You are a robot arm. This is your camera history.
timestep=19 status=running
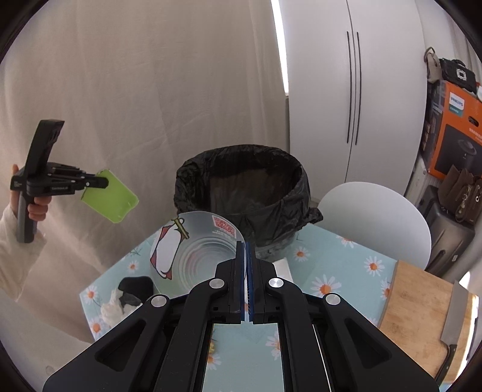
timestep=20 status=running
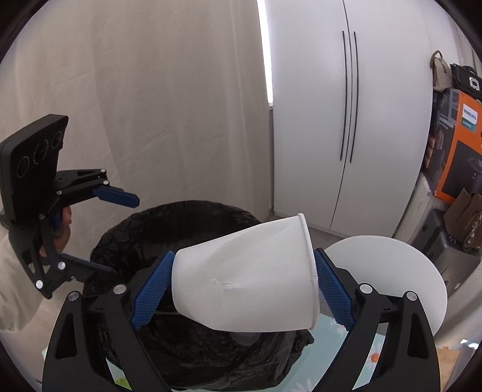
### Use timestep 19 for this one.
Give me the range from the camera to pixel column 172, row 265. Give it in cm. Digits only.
14.1

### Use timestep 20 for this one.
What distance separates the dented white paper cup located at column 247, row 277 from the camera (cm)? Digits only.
9.5

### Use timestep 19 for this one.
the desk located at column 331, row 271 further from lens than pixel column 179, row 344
Yes

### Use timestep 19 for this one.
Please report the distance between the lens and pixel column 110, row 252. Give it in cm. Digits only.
57.3

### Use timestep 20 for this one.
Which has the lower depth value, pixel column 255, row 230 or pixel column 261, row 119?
pixel column 255, row 230

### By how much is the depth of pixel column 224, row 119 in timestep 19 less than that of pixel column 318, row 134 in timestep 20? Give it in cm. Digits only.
18.3

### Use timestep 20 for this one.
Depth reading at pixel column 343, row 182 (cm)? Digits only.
106.2

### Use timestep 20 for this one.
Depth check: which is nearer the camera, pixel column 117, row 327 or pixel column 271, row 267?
pixel column 117, row 327

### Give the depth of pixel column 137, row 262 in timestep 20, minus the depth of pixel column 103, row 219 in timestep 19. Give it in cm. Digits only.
-28.0

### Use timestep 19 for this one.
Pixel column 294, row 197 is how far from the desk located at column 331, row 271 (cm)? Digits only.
21.0

